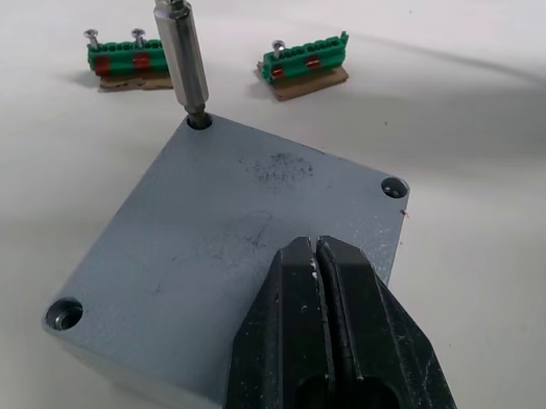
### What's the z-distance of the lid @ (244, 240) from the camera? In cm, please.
10.6

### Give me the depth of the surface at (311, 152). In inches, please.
4.9

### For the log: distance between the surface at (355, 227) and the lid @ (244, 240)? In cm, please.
3.0

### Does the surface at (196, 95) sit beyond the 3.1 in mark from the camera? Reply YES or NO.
YES

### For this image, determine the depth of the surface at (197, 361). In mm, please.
86

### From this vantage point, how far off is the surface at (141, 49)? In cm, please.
20.3

